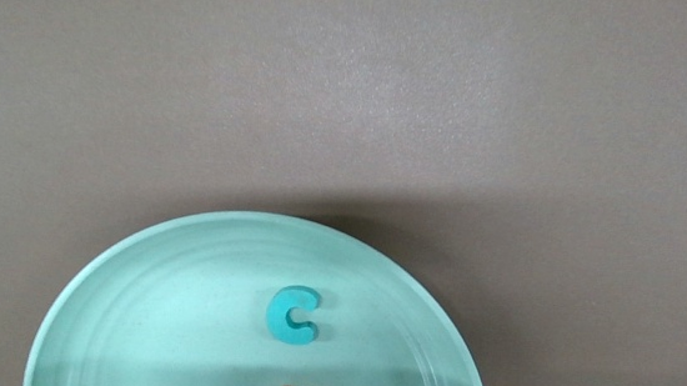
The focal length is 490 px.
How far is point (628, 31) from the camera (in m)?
0.18
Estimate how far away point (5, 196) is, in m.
0.21
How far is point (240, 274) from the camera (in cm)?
20.7
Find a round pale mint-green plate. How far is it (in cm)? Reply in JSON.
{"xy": [156, 336], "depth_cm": 21.6}
